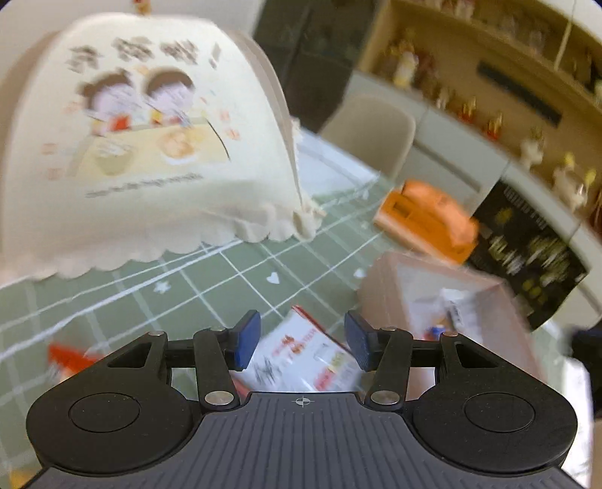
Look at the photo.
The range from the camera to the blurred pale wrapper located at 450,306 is 0.296 m.
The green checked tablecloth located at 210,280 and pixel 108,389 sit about 0.204 m from each other.
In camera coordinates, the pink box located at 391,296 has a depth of 0.236 m.
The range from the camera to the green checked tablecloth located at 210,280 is 0.256 m.
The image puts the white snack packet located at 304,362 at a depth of 0.196 m.
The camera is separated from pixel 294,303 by 0.269 m.
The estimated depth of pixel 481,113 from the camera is 1.043 m.
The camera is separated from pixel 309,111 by 1.453 m.
